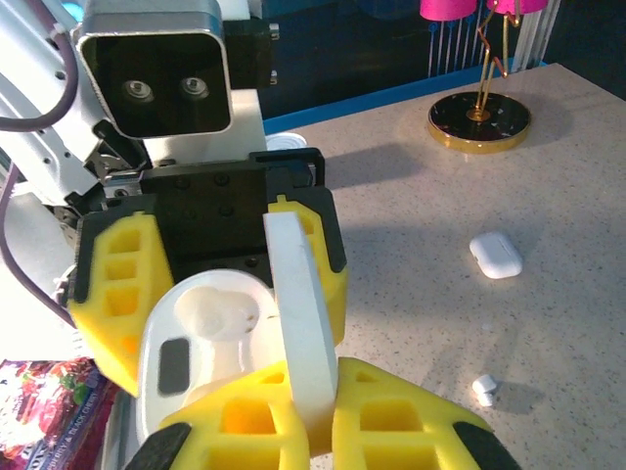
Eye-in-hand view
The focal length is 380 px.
Seen from the camera, which is farther off, the open lid near 297,312 or the shut spare case near 495,255? the shut spare case
Seen from the camera, which is farther off, the spot at pixel 200,88 or the spot at pixel 503,237? the spot at pixel 503,237
Seen from the camera, which is farther off, the bench near 548,176 or the spot at pixel 280,231? the bench near 548,176
Seen from the camera, which is farther off, the spot at pixel 327,181 or the spot at pixel 245,420? the spot at pixel 327,181
Seen from the camera, which is farther off, the spot at pixel 321,237 or the spot at pixel 0,341? the spot at pixel 0,341
